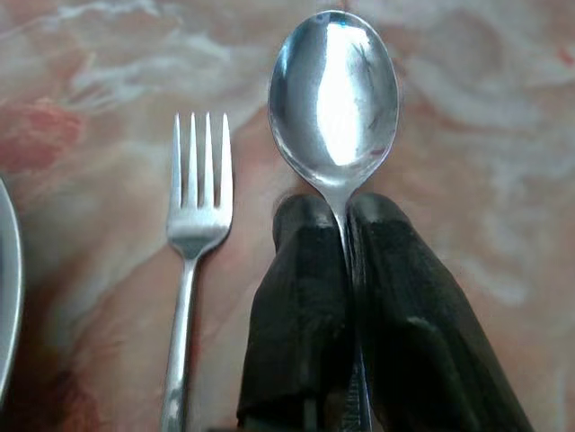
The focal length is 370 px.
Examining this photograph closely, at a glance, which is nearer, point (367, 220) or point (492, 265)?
point (367, 220)

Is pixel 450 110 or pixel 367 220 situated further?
pixel 450 110

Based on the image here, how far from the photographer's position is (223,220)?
125 millimetres

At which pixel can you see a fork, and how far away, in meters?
[193,234], 0.121 meters

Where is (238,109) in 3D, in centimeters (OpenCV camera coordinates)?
(-2.1, -4.6, 16.1)

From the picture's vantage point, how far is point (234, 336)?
10.7 cm

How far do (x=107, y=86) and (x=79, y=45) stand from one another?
0.04 meters

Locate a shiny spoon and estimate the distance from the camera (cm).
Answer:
[334,85], 11.7 cm

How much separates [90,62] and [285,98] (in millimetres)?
120

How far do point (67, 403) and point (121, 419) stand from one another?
1.6 cm

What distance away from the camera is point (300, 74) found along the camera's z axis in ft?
0.39

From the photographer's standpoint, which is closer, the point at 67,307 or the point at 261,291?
the point at 261,291

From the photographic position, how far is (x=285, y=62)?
12.0 centimetres

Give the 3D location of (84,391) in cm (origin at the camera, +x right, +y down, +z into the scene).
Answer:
(-5.6, 4.9, 10.0)

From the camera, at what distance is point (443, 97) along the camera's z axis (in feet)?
0.56

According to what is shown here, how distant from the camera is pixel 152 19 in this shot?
7.90 inches

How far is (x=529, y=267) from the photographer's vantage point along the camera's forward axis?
125mm

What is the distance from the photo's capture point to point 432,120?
0.532ft

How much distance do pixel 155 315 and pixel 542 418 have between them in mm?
114
